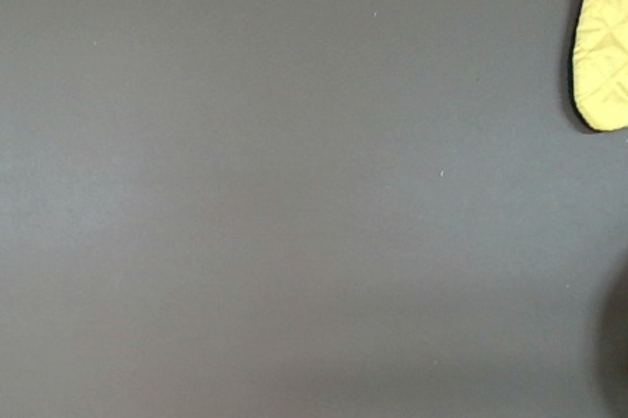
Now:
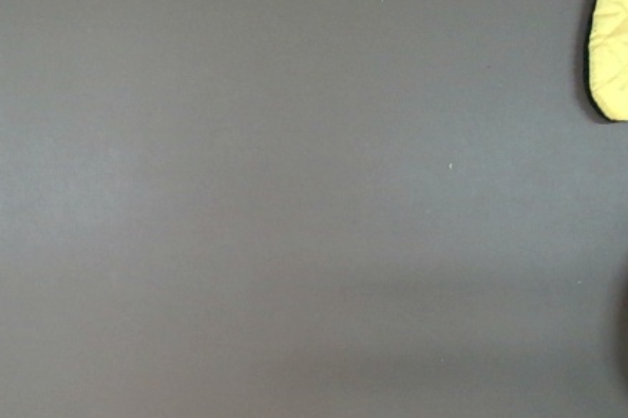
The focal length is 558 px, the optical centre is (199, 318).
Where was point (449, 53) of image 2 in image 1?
[440, 66]
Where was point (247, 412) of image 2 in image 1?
[245, 413]
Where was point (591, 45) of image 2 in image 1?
[575, 58]
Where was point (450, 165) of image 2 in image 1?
[442, 172]
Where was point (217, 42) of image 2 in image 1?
[217, 54]
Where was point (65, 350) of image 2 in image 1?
[67, 351]
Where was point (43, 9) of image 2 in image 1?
[50, 22]
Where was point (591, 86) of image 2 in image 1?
[576, 98]
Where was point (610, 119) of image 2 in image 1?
[594, 129]
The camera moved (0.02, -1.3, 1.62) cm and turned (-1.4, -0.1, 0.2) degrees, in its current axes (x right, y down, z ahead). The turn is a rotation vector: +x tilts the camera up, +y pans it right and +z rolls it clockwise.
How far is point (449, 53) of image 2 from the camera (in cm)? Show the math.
In image 1: (440, 66)
Lens distortion: small
Corrected for the turn = (440, 66) rotated by (1.4, 0.1, -0.2) degrees = (443, 48)
Disparity in x = 443 - 449 = -6 px, too small to triangulate
Depth: about 55.5 cm
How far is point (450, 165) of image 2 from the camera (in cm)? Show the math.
In image 1: (442, 172)
Lens distortion: small
Corrected for the turn = (442, 172) rotated by (1.4, 0.1, -0.2) degrees = (444, 156)
Disparity in y = 156 - 165 = -9 px, too small to triangulate
Depth: about 57.3 cm
